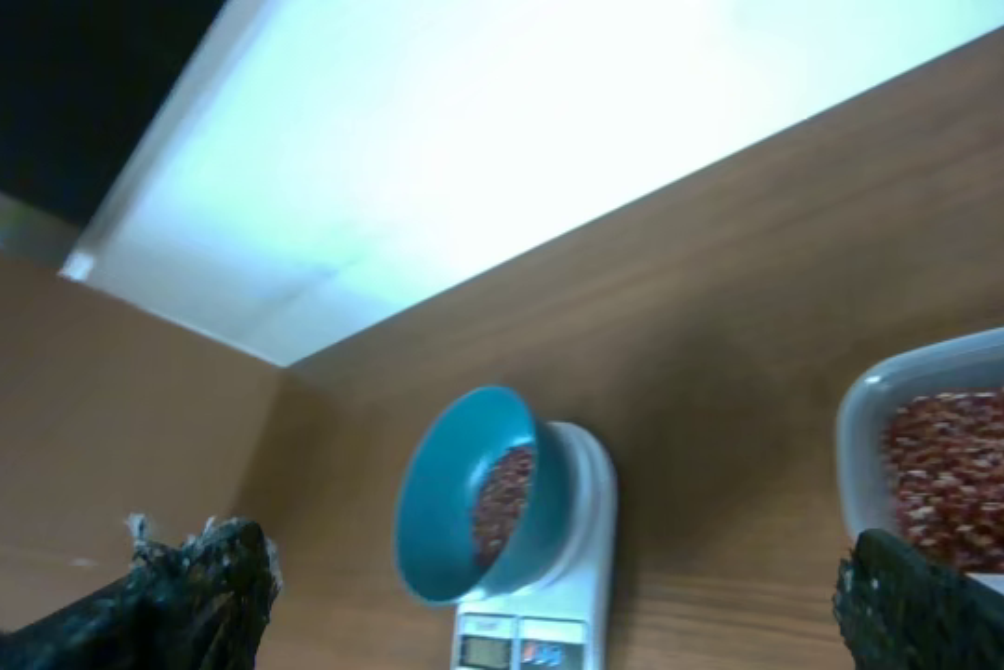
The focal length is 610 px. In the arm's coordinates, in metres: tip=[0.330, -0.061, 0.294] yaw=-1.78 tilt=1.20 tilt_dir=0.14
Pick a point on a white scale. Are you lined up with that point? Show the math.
White scale: at (534, 629)
Spot straight below the gripper: below the picture
Gap right in the picture ≈ -0.282 m
Gap up in the picture ≈ 0.064 m
Picture right, in the arm's axes = (cos(yaw), sin(yaw)) = (cos(-1.78), sin(-1.78)) = (-0.208, -0.978)
Picture up, in the arm's axes = (-sin(yaw), cos(yaw)) = (0.978, -0.208)
Move = gap right × picture right + gap up × picture up = -0.282 × (-0.208, -0.978) + 0.064 × (0.978, -0.208) = (0.121, 0.262) m
Target = tip + move = (0.330, -0.061) + (0.121, 0.262) = (0.451, 0.201) m
Length of the move = √(0.121² + 0.262²) = 0.289 m
Lined up (within 0.02 m)? 0.289 ≥ 0.02, so no
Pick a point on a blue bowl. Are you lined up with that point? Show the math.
Blue bowl: at (488, 425)
Spot straight below the gripper: below the picture
Gap right in the picture ≈ -0.298 m
Gap up in the picture ≈ 0.223 m
Picture right, in the arm's axes = (cos(yaw), sin(yaw)) = (cos(-1.78), sin(-1.78)) = (-0.208, -0.978)
Picture up, in the arm's axes = (-sin(yaw), cos(yaw)) = (0.978, -0.208)
Move = gap right × picture right + gap up × picture up = -0.298 × (-0.208, -0.978) + 0.223 × (0.978, -0.208) = (0.280, 0.245) m
Target = tip + move = (0.330, -0.061) + (0.280, 0.245) = (0.610, 0.184) m
Length of the move = √(0.280² + 0.245²) = 0.372 m
Lined up (within 0.02 m)? 0.372 ≥ 0.02, so no
